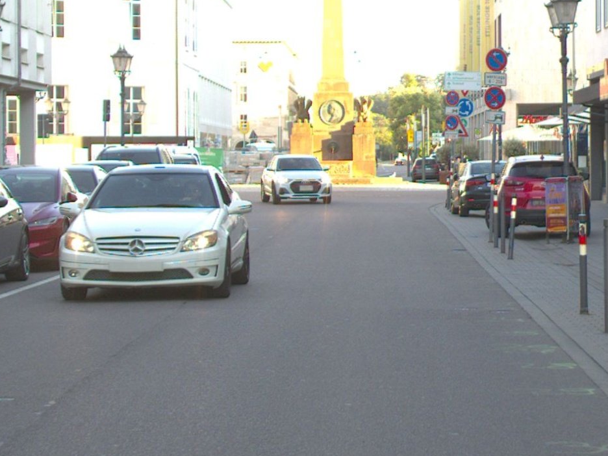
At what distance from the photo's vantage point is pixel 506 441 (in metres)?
11.8

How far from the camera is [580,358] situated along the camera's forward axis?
1633 centimetres

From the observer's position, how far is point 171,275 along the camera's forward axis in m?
23.1

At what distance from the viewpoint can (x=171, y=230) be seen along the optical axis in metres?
23.1

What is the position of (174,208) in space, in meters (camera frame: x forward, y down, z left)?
(23.94, -0.21, 1.38)

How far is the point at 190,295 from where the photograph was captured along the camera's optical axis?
2313 cm

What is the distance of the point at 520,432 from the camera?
12041 mm

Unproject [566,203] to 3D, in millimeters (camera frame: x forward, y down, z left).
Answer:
(40507, -438, -4800)

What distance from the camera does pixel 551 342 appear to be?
58.6 feet

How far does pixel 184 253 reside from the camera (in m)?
23.1

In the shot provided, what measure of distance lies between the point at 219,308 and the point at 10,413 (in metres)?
8.21

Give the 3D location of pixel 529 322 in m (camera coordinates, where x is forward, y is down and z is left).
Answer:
(19.78, 0.84, -2.01)

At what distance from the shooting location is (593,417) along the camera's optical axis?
12.9 metres
